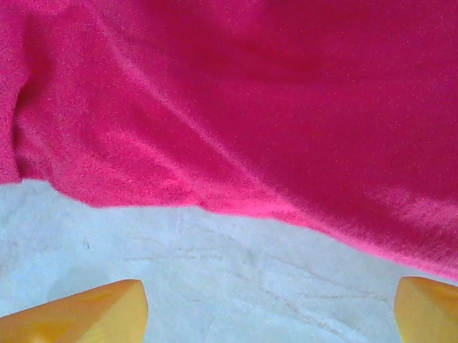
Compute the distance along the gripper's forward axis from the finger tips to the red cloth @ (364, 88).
3 centimetres
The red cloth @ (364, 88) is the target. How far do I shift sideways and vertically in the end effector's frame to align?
right: 3 centimetres / up: 5 centimetres
